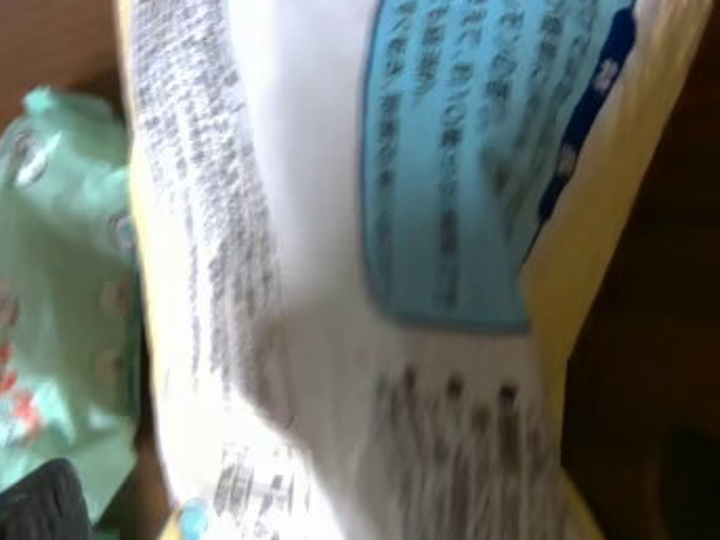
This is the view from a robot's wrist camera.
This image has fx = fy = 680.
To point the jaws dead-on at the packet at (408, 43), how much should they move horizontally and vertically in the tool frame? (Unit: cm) 0.7 cm to the right, 6.0 cm up
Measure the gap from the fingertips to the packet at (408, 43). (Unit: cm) 6.2 cm
